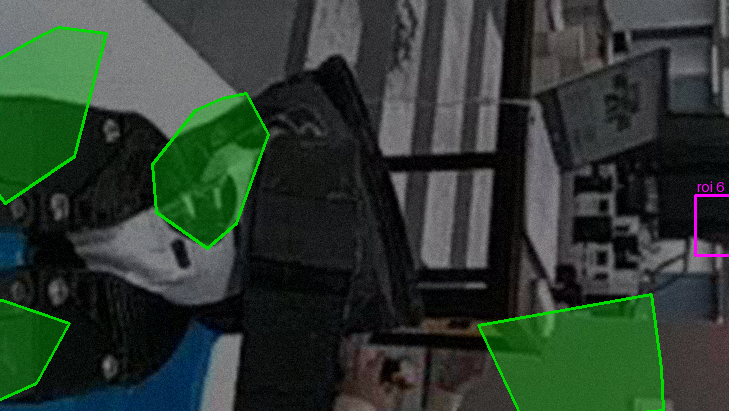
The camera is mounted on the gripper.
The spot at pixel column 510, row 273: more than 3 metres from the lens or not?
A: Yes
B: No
B
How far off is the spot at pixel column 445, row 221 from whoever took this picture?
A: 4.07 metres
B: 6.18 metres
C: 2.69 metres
A
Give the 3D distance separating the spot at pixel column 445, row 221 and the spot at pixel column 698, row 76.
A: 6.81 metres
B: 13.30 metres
A
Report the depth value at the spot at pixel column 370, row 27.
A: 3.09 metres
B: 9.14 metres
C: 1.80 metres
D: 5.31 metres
A
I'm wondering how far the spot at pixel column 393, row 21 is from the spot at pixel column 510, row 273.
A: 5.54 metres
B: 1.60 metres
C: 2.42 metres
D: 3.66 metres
C
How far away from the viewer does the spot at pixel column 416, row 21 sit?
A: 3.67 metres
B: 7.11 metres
A
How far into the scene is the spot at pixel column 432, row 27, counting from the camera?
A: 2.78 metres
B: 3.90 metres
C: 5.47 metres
B
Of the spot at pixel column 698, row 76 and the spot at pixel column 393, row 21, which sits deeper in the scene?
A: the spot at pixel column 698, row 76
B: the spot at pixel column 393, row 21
A
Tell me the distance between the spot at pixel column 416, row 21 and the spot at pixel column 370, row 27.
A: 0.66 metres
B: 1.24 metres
A
